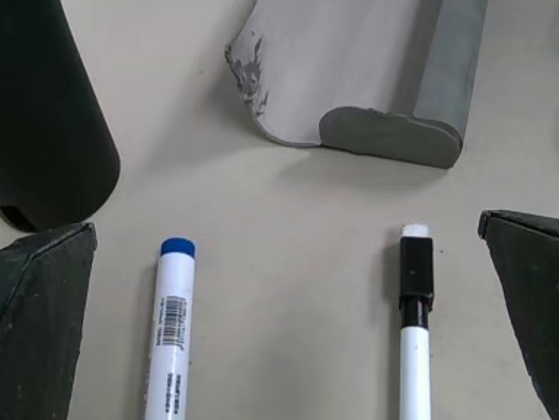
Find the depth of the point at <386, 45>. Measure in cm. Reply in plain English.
Somewhere near 27.3 centimetres.
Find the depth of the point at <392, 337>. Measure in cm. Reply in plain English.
Somewhere near 19.2 centimetres.
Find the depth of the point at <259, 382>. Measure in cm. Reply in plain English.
Somewhere near 18.7 centimetres.
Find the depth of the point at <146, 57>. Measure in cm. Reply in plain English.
Somewhere near 28.9 centimetres.
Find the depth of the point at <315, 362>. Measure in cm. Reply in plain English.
Somewhere near 19.0 centimetres.
